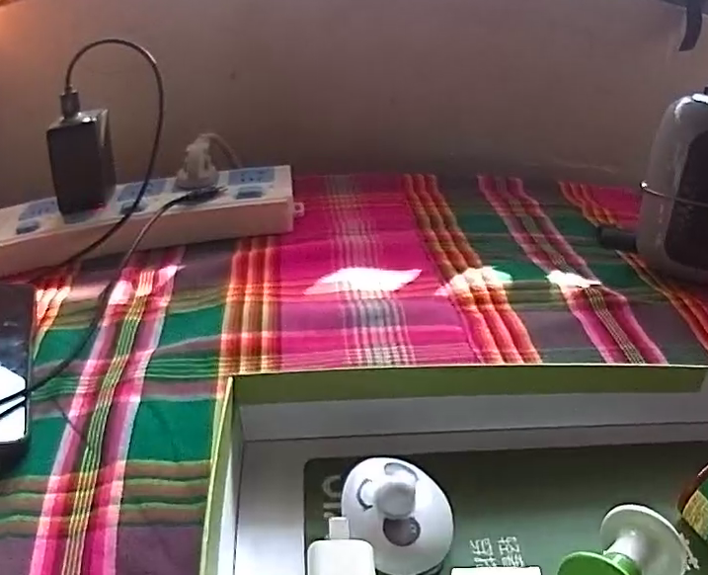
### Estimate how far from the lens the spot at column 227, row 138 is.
54.0 centimeters.

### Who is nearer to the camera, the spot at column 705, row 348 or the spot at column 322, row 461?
The spot at column 322, row 461.

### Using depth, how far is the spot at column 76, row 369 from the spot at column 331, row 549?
19.4 centimeters.

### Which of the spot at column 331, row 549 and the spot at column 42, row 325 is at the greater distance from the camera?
The spot at column 42, row 325.

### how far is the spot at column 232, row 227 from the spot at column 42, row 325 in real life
14.1 centimeters.

